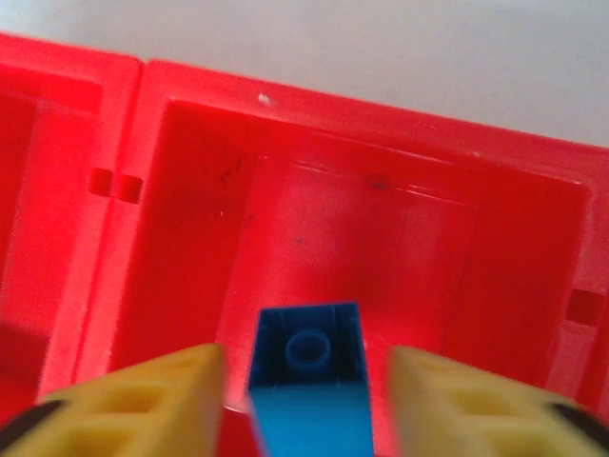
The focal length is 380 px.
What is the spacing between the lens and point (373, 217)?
16.1cm

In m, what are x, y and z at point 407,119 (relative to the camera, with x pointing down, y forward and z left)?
(-0.025, 0.087, -0.024)

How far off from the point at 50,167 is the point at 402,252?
0.175 m

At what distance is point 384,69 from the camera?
6.37 inches

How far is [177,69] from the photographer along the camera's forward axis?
0.307 ft

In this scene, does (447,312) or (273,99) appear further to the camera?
(447,312)

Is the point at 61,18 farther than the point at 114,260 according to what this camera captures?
Yes

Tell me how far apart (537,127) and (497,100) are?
0.019 m

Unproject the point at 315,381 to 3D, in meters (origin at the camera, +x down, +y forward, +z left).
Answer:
(0.034, 0.083, -0.003)

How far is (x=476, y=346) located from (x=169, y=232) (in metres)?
0.104

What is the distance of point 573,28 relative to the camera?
0.491ft

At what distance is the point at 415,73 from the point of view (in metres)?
0.160

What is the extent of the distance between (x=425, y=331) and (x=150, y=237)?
11.6cm

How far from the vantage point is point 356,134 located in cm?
8.8

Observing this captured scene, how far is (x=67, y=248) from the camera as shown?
0.607ft

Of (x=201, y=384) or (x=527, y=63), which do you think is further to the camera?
(x=527, y=63)

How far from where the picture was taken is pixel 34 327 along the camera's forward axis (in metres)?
0.189

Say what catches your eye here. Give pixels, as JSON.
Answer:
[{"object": "blue brick", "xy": [309, 381]}]
